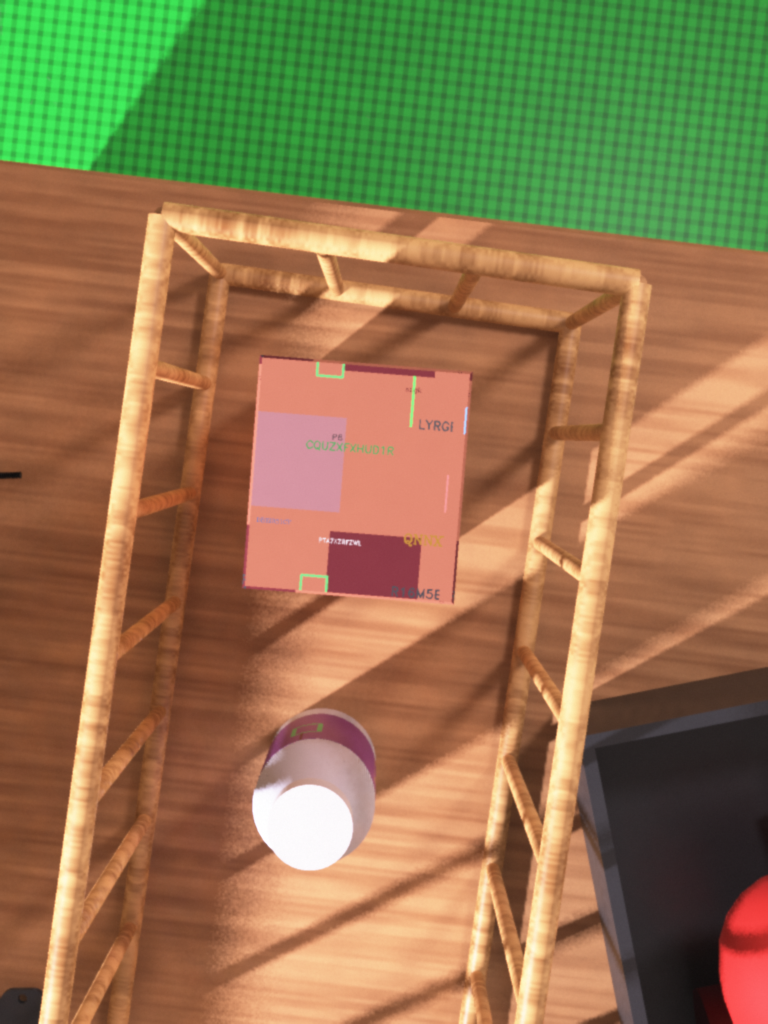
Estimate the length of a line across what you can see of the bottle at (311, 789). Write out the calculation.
Physical size ≈ 4.4 cm
Opposite edges: (255, 789), (375, 789)
Apparent size = 375 − 255 = 120 px
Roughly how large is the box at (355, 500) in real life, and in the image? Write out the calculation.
Physical size ≈ 6.8 cm
Opposite edges: (348, 595), (366, 363)
Apparent size = √((366 − 348)² + (595 − 363)²) = 233 px
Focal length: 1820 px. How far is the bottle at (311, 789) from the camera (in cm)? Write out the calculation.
Distance = focal length × physical size ÷ apparent size = 1820 × 4.4 ÷ 120 = 66.7 cm
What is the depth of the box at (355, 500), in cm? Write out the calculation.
Distance = focal length × physical size ÷ apparent size = 1820 × 6.8 ÷ 233 = 53.1 cm
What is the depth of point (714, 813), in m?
0.762
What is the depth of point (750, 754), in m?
0.761
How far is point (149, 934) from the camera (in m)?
0.767
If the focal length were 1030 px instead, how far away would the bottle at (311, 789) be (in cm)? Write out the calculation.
Distance = focal length × physical size ÷ apparent size = 1030 × 4.4 ÷ 120 = 37.8 cm
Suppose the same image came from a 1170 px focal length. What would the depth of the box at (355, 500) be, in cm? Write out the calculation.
Distance = focal length × physical size ÷ apparent size = 1170 × 6.8 ÷ 233 = 34.1 cm
